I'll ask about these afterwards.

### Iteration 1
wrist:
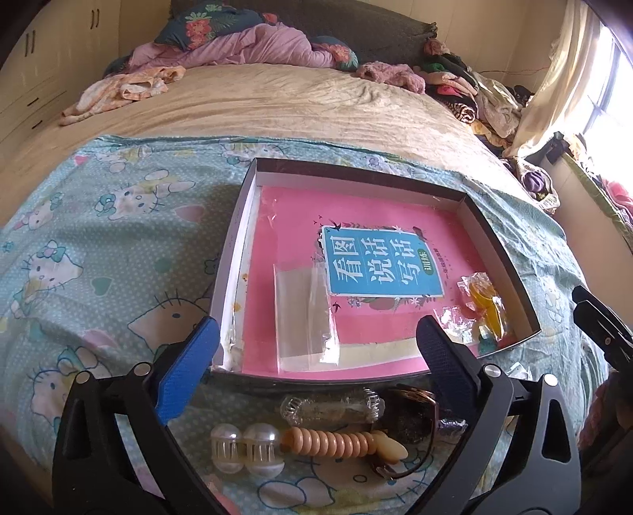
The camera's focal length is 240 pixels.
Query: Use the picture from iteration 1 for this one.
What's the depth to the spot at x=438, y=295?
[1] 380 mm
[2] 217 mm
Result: 2
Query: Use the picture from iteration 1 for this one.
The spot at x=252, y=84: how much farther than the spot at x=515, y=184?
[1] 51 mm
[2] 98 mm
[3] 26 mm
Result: 2

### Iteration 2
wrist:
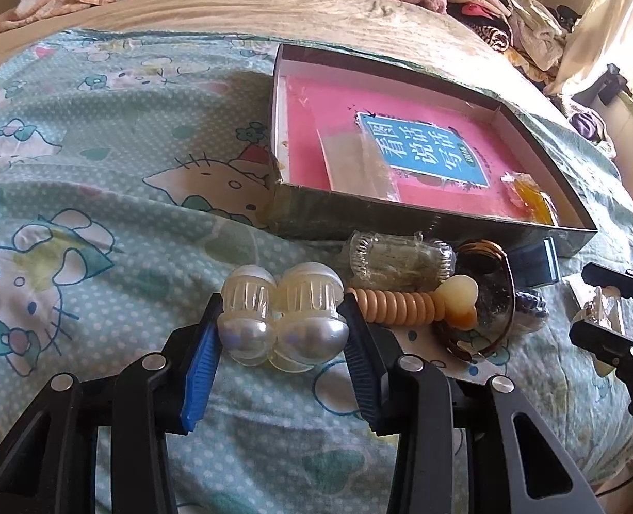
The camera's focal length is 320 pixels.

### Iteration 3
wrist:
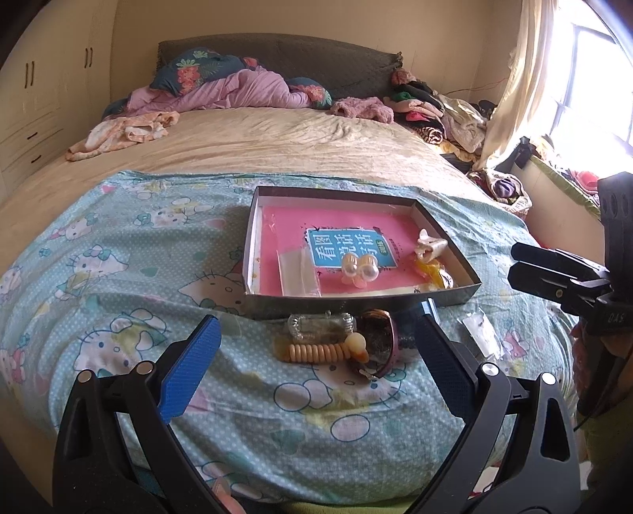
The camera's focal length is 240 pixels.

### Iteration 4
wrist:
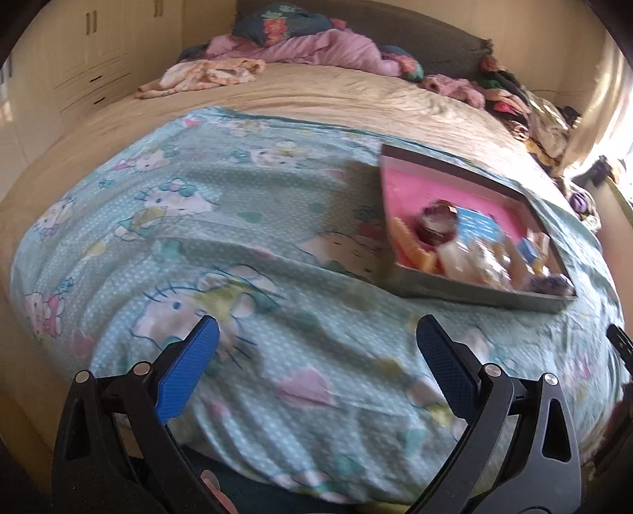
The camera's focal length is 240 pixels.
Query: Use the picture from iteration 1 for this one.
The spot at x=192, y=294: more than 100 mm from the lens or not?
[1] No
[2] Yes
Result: 2
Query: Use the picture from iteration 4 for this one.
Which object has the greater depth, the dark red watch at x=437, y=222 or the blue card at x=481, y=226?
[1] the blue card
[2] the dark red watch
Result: 1
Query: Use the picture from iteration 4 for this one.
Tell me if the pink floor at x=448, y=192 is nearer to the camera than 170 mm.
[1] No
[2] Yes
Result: 1
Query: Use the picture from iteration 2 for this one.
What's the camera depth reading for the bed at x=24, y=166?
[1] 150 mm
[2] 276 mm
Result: 1
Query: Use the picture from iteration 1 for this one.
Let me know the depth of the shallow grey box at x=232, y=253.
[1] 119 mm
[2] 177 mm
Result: 2
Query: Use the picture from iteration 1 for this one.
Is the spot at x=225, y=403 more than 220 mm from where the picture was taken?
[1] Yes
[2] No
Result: 2
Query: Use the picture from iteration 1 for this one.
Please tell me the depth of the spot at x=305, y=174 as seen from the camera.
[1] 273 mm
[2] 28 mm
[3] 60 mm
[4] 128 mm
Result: 1
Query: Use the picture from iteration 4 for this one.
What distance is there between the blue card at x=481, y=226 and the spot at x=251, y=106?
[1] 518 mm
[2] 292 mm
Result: 1
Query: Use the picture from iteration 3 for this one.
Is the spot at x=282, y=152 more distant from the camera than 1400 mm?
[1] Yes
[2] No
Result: 2
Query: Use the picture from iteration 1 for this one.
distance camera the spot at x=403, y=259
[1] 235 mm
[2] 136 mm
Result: 1
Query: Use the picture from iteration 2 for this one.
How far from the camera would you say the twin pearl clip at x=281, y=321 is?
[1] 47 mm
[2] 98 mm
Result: 2
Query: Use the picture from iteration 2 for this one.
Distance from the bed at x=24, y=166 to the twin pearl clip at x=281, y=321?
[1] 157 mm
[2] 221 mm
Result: 2
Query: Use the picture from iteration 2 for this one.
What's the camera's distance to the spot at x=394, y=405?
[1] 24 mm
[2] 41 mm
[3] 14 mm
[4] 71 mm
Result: 4
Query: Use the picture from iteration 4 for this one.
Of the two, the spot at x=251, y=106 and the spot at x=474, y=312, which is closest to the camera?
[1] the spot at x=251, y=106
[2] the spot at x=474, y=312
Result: 2
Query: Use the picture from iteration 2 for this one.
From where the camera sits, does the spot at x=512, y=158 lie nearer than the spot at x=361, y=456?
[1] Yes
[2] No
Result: 2
